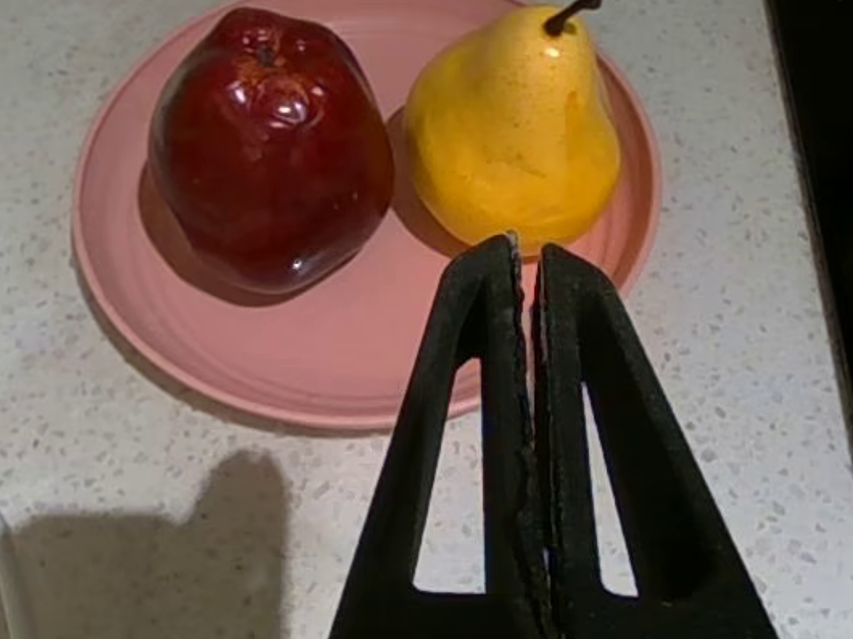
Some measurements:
Question: Could the gripper sweep through the whole right half of the photo and hit the apple? Answer in JSON.
Answer: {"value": "no"}

Question: If the robot clears objects from right to left in the image, which does it pick first, the pear or the apple? Answer in JSON.
Answer: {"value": "the pear"}

